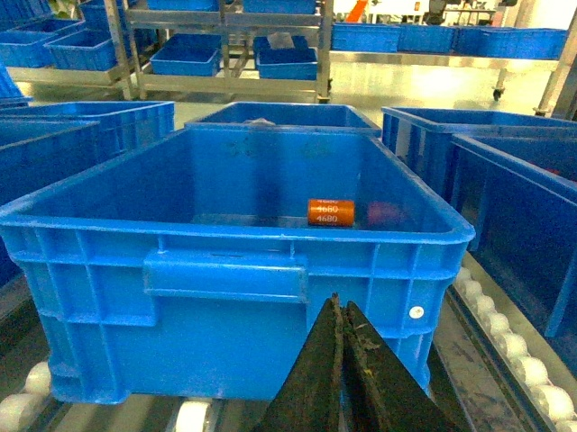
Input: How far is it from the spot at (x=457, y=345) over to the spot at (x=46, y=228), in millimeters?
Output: Close to 356 mm.
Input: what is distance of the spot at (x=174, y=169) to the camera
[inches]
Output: Maybe 21 in.
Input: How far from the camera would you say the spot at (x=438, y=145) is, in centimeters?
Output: It's 65 cm away.
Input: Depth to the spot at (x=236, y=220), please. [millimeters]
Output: The depth is 648 mm.
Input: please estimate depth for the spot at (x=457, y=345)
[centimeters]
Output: Roughly 35 cm from the viewpoint.
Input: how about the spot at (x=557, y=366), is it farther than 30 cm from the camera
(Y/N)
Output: Y.
